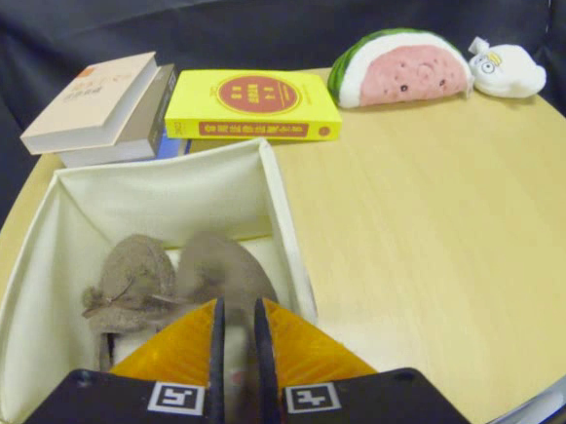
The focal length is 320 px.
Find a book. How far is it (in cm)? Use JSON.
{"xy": [229, 103], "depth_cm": 46.5}
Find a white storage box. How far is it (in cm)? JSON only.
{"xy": [212, 191], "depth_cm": 24.6}
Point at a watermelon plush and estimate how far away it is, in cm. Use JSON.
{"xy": [402, 66], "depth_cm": 47.1}
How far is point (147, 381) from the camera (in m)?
0.065
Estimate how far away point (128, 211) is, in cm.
26.0
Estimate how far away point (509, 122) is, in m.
0.480
